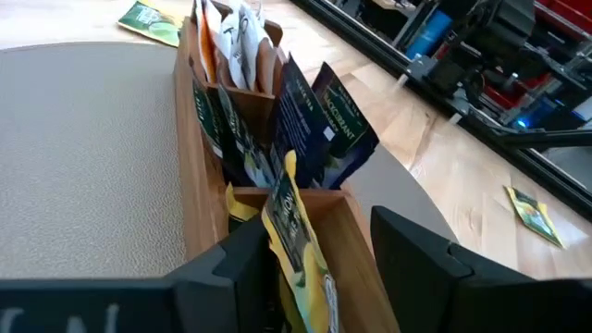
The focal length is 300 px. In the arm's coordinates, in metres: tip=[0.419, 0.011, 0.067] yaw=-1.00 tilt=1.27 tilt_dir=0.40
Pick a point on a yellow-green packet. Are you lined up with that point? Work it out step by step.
Yellow-green packet: at (298, 235)
Where the gripper would land if lowered straight down: (252, 302)
Gap right in the picture: about -0.015 m, after correcting for the viewing angle (in raw pixels, the point is right of the landing spot)
Gap up in the picture: about -0.016 m, after correcting for the viewing angle (in raw pixels, the point is above the landing spot)
Picture right, in the arm's axes = (cos(yaw), sin(yaw)) = (cos(-1.00), sin(-1.00)) = (0.540, -0.841)
Picture up, in the arm's axes = (-sin(yaw), cos(yaw)) = (0.841, 0.540)
Move = gap right * picture right + gap up * picture up = -0.015 * (0.540, -0.841) + (-0.016) * (0.841, 0.540) = (-0.022, 0.004) m
Goal = tip + move = (0.419, 0.011) + (-0.022, 0.004) = (0.397, 0.015) m
Distance to move = sqrt((-0.022)^2 + 0.004^2) = 0.022 m
Lined up (within 0.02 m)? 0.022 >= 0.02, so no
